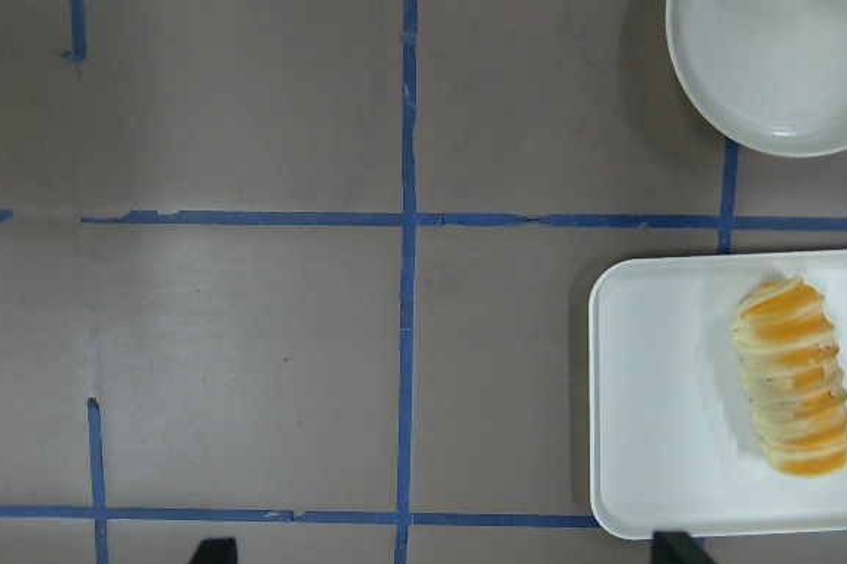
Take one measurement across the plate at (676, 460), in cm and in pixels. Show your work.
Actual span ~ 22.1 cm
Edge pixels: (721, 256), (723, 533)
Span in the image = sqrt((723 - 721)**2 + (533 - 256)**2) = 277 px
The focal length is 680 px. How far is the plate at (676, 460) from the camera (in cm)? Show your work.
Distance from the camera = focal length * actual span / span in the image = 680 * 22.1 / 277 = 54.3 cm
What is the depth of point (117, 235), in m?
0.517
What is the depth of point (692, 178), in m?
0.505
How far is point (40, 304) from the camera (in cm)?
52.6
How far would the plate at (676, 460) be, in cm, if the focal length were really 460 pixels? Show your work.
Distance from the camera = focal length * actual span / span in the image = 460 * 22.1 / 277 = 36.7 cm
